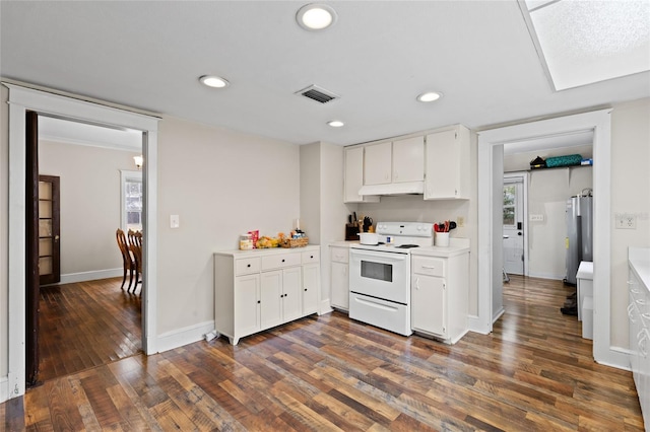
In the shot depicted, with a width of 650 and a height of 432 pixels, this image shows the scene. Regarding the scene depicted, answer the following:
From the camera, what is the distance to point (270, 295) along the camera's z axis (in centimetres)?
342

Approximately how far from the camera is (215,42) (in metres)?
1.69

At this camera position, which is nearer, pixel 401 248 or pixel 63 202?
pixel 401 248

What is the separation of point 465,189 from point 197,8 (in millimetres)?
2901

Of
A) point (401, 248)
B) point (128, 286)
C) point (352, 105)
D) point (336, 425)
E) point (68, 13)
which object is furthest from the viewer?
point (128, 286)

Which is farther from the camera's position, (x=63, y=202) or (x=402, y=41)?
(x=63, y=202)

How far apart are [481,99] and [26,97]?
3401 millimetres

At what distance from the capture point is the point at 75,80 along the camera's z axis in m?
2.19

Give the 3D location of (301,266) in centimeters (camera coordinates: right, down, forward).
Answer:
(-28, 60, 375)

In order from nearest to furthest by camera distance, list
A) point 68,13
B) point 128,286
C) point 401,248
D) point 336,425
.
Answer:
point 68,13 → point 336,425 → point 401,248 → point 128,286

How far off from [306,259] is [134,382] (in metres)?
2.01

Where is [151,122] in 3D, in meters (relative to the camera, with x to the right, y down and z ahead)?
(-1.57, -0.85, 2.87)

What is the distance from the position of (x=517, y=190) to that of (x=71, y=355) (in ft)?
23.7

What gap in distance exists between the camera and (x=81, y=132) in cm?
489

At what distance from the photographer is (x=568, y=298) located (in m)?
4.49

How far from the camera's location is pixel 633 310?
2.28m

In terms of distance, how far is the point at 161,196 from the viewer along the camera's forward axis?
2969 mm

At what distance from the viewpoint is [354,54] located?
1.83 m

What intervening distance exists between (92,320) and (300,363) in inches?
107

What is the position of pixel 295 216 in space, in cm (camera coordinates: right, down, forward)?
(-40, 1, 423)

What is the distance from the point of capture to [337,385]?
7.69 ft

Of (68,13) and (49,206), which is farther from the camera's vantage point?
(49,206)

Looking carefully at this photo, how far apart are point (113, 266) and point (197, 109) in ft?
16.0
